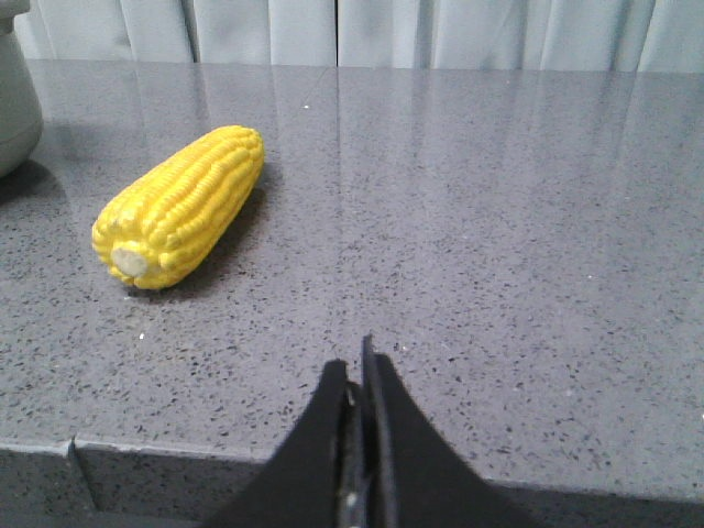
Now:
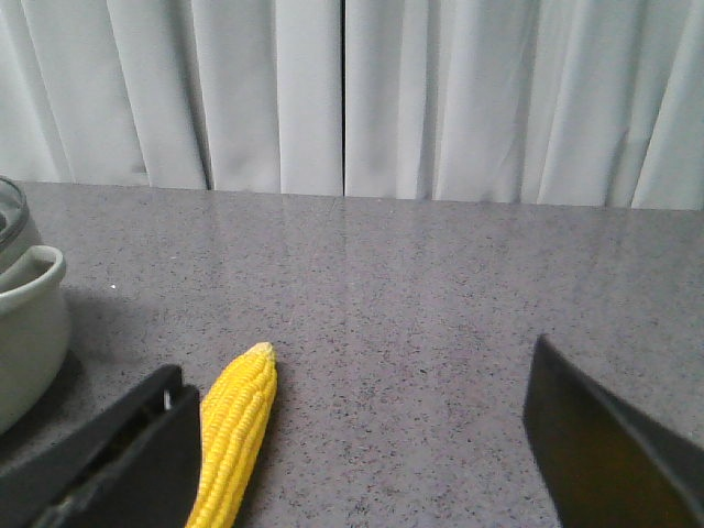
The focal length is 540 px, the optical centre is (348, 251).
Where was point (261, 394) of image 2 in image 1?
[246, 150]
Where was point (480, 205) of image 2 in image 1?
[480, 71]
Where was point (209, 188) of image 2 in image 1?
[196, 61]
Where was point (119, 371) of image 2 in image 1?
[95, 166]
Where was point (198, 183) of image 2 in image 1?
[184, 57]
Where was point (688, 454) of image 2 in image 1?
on the gripper
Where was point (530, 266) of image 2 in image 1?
[533, 106]
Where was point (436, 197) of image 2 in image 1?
[434, 66]
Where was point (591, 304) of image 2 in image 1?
[597, 128]
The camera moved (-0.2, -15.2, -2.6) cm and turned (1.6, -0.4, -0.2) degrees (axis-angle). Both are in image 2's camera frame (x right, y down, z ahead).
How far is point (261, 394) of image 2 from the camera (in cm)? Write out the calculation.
Same point in image 1: (246, 150)
Lens distortion: small
Corrected for the turn = (246, 150) rotated by (-1.6, 0.4, 0.2) degrees = (251, 165)
Disparity in y = 165 - 394 = -229 px
Pixels from centre = 165 - 251 = -86 px
Depth = (focal length * move down - pixels from centre * move ahead) / disparity = (540 * (-15.2) - (-86) * (-2.6)) / (-229) = (-8208 - 223.6) / (-229) = -8431.6 / (-229) = 36.8 cm
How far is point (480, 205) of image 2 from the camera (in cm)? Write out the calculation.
Same point in image 1: (480, 71)
Lens distortion: small
Corrected for the turn = (480, 71) rotated by (-1.6, 0.4, 0.2) degrees = (483, 88)
Disparity in y = 88 - 205 = -117 px
Pixels from centre = 88 - 251 = -163 px
Depth = (focal length * move down - pixels from centre * move ahead) / disparity = (540 * (-15.2) - (-163) * (-2.6)) / (-117) = (-8208 - 423.8) / (-117) = -8631.8 / (-117) = 73.8 cm
